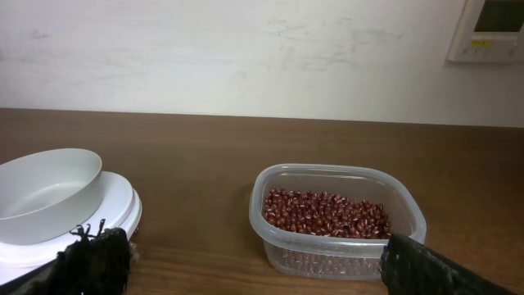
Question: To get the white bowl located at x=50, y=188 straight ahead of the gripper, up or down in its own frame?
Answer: Down.

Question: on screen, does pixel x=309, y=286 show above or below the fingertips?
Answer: Below.

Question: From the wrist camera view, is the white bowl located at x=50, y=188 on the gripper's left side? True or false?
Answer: True.

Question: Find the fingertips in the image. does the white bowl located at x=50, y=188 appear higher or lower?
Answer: Higher.

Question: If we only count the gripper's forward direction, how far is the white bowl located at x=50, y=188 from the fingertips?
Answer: About 19.9 cm.

